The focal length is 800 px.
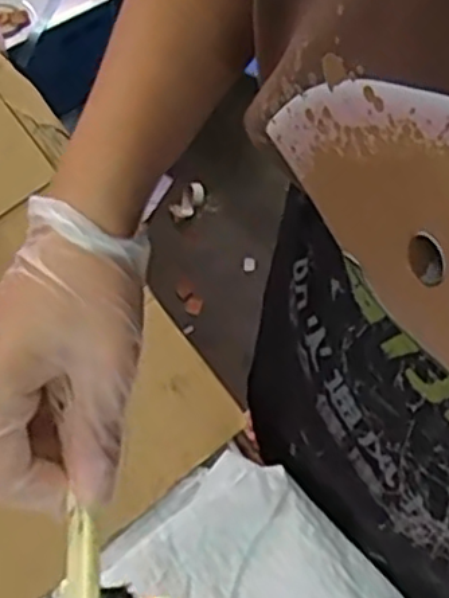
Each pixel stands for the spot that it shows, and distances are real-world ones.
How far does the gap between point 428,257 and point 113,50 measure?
0.21 metres

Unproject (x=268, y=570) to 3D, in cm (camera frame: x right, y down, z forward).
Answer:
(3.6, 21.5, 69.8)

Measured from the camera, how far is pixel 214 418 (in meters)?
0.74

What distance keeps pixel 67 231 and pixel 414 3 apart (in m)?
0.19

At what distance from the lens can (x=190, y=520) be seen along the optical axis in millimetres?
688

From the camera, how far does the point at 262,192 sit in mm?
1516

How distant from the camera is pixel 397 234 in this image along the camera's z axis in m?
0.27

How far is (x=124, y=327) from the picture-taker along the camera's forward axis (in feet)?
1.13

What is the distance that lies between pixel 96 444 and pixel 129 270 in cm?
7.4

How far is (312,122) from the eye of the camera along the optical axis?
28.3 centimetres

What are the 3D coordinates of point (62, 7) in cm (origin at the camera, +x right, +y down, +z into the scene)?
(-27.5, -49.1, 129.8)

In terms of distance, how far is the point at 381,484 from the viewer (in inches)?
18.18

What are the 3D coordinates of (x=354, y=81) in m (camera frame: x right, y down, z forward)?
(0.042, -0.071, 0.252)

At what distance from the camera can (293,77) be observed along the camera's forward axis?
28.0 cm

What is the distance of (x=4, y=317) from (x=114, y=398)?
2.35 inches

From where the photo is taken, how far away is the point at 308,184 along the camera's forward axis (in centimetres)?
30.3
